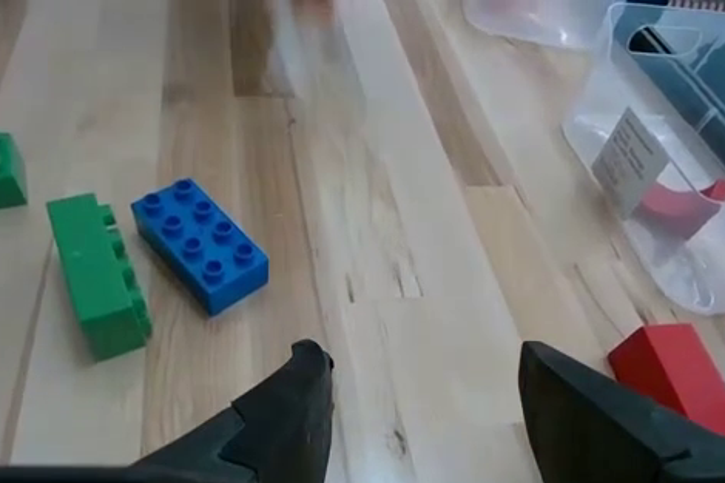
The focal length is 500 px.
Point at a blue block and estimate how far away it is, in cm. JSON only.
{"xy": [198, 244], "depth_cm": 22.5}
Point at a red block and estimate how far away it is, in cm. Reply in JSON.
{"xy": [677, 378], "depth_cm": 21.9}
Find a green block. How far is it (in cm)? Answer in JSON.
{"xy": [99, 276], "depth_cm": 19.5}
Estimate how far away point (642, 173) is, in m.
0.292
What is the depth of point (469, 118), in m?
0.355
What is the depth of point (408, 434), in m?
0.212
